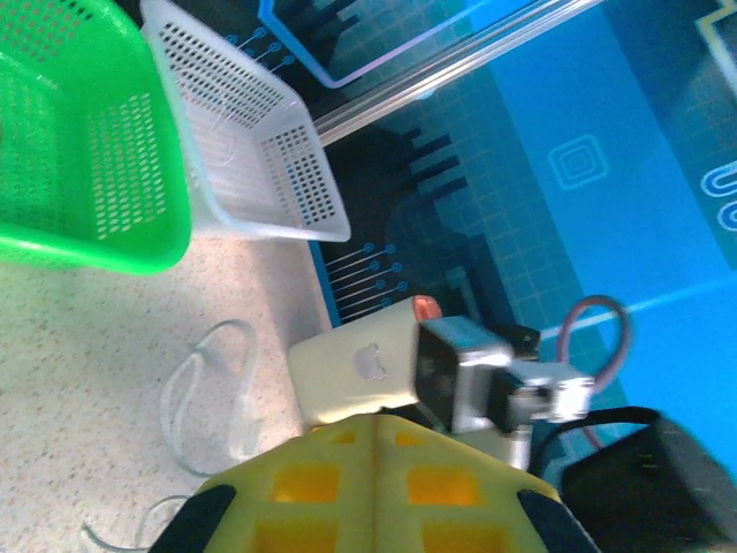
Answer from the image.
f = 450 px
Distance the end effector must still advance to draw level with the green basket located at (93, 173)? About 13.3 inches.
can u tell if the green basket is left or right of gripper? Left.
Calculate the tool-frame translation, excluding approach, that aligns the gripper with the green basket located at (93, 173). Left by 10.4 inches, down by 1.2 inches.
